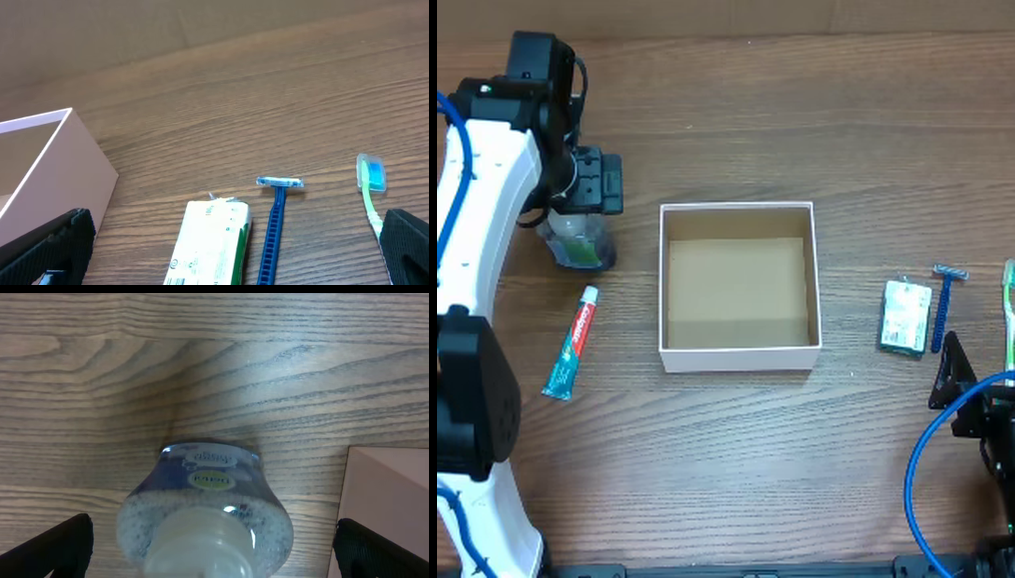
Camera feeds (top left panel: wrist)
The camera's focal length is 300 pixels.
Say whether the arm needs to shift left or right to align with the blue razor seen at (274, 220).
Confirmed: right.
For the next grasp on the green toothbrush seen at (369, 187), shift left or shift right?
The green toothbrush seen at (369, 187)? right.
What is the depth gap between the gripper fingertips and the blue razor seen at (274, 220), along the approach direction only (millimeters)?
Looks like 128 millimeters.
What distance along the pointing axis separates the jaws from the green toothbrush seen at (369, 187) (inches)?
5.8 inches or so.
